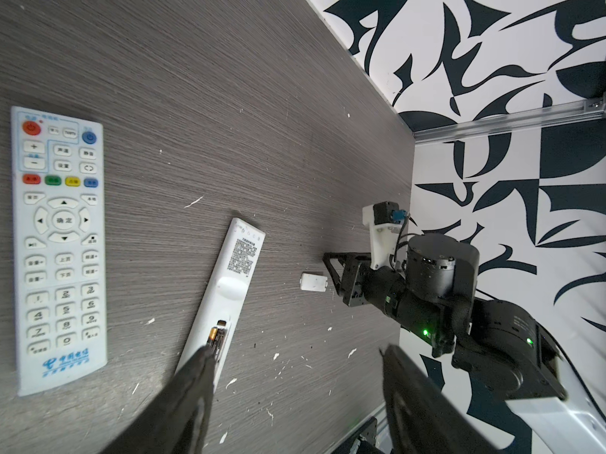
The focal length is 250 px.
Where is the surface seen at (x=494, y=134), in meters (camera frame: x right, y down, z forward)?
(0.547, -0.248, 0.732)

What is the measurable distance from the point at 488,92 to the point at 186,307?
2.558 feet

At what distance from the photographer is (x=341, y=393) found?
1.725 ft

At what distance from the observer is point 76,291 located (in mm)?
187

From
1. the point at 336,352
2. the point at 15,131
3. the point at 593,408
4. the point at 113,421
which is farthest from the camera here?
the point at 336,352

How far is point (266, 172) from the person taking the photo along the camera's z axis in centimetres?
34.8

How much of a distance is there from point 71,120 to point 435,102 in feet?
2.512

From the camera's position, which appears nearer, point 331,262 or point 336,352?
point 331,262

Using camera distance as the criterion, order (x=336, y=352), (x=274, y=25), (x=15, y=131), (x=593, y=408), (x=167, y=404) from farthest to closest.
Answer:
(x=336, y=352) > (x=274, y=25) > (x=593, y=408) > (x=15, y=131) > (x=167, y=404)

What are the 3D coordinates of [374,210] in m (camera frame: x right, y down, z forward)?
(0.107, -0.023, 0.383)

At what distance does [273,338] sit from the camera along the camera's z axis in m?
0.374

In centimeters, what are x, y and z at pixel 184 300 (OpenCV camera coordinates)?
(-12.7, 7.3, 27.2)

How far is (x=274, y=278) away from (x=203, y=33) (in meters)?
0.294

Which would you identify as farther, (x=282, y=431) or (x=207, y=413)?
(x=282, y=431)

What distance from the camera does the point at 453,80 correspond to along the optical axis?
23.34 inches

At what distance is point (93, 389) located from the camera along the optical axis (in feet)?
0.711

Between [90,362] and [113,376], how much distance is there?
0.137ft

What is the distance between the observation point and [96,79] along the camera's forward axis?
0.665 ft

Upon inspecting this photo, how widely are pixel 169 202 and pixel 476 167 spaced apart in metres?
0.823

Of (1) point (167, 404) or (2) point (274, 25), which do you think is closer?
(1) point (167, 404)

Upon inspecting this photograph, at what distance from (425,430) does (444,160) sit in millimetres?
880

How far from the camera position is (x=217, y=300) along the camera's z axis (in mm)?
281

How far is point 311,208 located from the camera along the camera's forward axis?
1.397 feet
